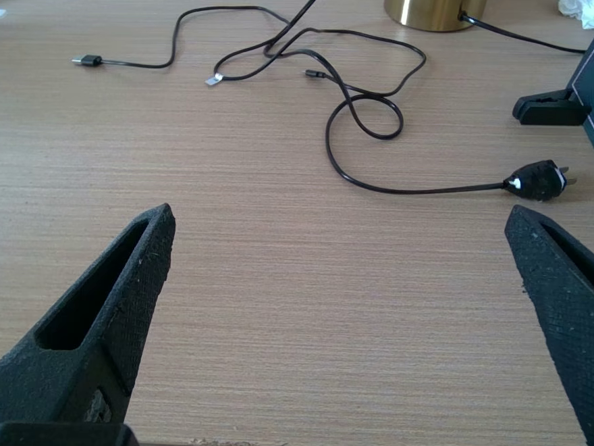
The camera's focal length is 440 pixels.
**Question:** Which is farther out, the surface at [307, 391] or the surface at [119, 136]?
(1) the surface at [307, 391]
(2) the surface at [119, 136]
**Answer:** 2

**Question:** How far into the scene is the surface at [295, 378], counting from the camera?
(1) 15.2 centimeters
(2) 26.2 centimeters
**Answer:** 2

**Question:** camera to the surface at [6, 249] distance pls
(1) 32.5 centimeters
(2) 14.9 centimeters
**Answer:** 1

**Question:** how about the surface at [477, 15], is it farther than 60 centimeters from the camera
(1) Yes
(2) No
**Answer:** 2

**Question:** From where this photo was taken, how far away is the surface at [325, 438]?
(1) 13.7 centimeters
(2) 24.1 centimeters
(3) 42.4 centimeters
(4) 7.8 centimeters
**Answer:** 2

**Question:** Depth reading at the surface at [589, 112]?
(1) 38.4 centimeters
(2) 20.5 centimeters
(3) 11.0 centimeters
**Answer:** 1

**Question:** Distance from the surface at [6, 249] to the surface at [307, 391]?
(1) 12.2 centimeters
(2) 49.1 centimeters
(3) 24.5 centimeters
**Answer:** 3

